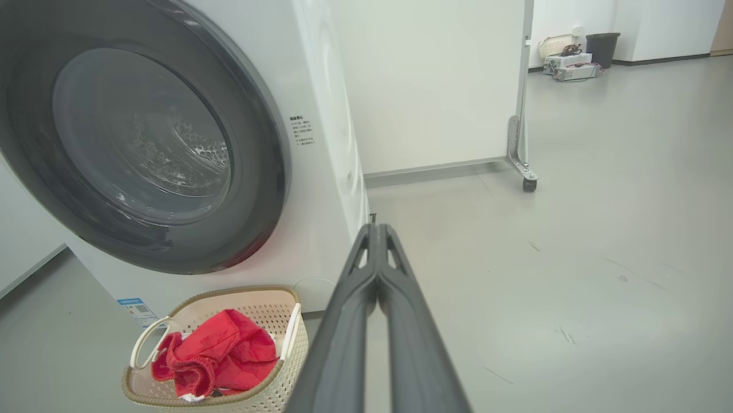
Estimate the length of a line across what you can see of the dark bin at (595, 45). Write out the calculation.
Real size ≈ 23.5 cm
Opposite edges: (586, 43), (614, 51)
Apparent size = √((614 − 586)² + (51 − 43)²) = 29 px
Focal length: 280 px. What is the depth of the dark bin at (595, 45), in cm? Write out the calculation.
Depth = focal length × real size ÷ apparent size = 280 × 23.5 ÷ 29 = 226.9 cm
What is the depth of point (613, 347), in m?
0.46
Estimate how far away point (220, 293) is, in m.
0.55
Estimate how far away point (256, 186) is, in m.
0.40
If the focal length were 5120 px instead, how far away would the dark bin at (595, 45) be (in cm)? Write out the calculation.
Depth = focal length × real size ÷ apparent size = 5120 × 23.5 ÷ 29 = 4149.0 cm
